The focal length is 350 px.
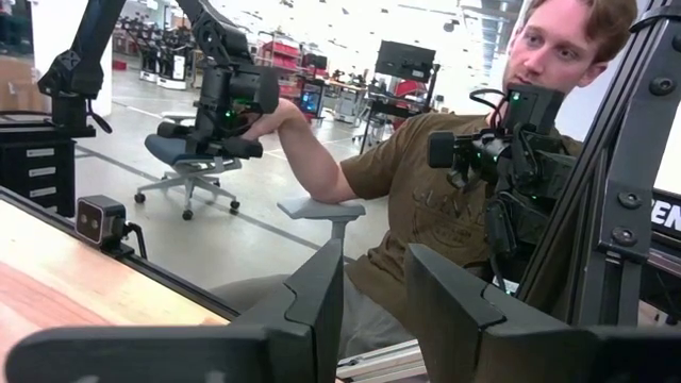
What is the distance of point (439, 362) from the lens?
0.255 ft

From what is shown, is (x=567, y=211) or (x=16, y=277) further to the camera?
(x=16, y=277)

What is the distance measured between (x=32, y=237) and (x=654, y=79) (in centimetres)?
55.5

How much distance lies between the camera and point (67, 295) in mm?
322

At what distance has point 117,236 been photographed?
1.315ft

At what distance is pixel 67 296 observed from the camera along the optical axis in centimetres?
32.0

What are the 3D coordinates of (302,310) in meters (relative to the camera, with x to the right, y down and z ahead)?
(-0.008, 0.021, 0.064)

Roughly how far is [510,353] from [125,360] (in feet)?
0.166

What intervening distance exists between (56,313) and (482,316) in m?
0.375

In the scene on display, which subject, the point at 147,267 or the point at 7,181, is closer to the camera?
the point at 147,267

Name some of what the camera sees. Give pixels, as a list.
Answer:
- person (427, 202)

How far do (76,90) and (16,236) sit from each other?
1.536 ft

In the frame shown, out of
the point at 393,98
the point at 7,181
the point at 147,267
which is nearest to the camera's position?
the point at 147,267

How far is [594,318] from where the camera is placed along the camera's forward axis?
0.144 m

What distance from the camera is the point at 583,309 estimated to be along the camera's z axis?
5.74 inches

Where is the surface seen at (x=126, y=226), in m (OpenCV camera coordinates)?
(-0.256, 0.037, 0.402)

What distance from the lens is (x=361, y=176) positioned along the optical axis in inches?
26.65

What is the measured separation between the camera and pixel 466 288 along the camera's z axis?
7.3 centimetres
